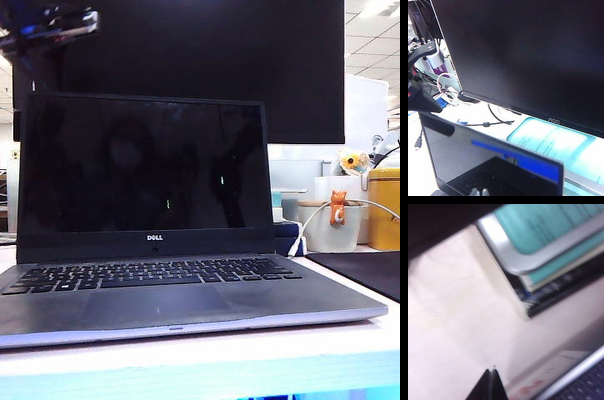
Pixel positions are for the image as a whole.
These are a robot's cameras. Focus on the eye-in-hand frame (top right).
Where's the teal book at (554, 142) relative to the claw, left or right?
right
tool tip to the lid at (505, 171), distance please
265 mm
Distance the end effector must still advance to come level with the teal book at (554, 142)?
312 mm
